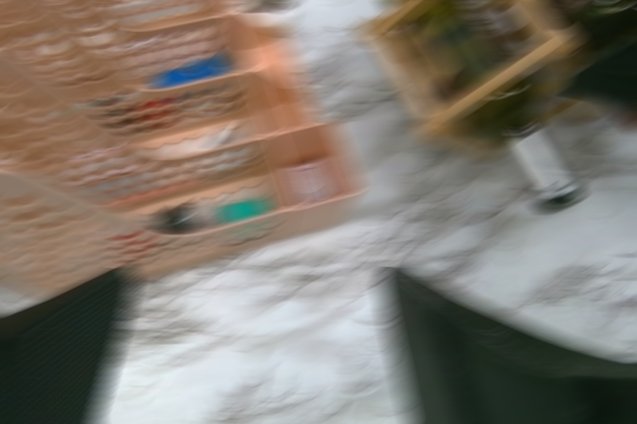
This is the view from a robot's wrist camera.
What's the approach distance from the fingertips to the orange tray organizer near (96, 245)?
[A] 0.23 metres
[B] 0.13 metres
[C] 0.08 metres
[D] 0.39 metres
[B]
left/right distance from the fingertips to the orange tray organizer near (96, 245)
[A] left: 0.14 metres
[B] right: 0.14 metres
[A]
